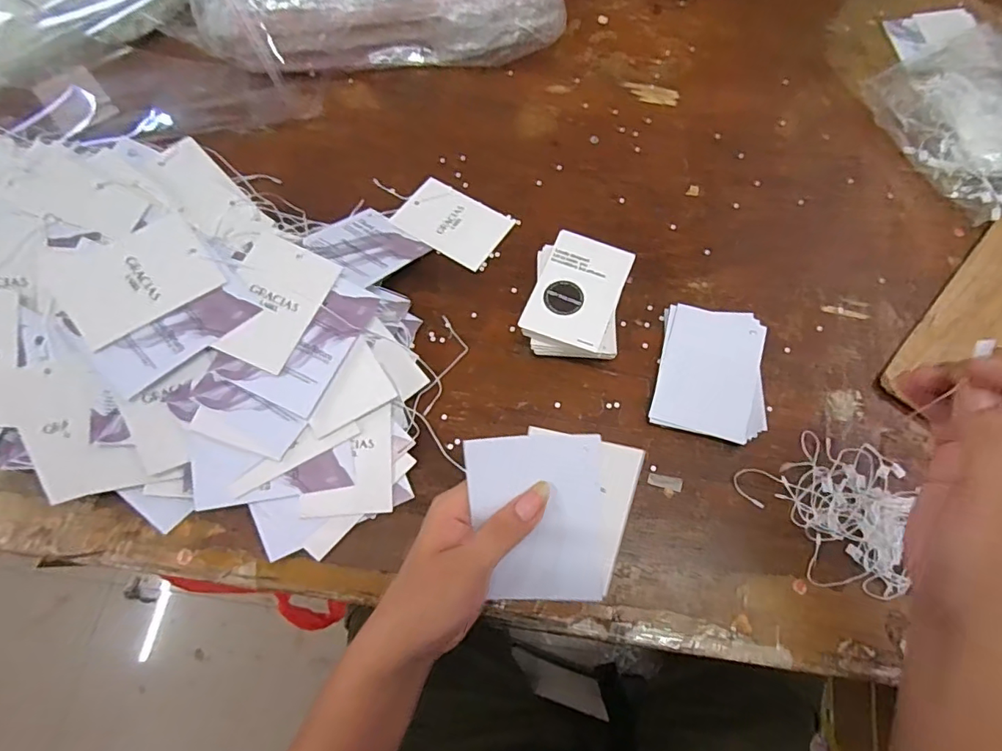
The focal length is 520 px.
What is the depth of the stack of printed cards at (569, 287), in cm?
40.1
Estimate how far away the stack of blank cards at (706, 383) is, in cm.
39.4
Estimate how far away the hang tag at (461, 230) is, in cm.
44.3
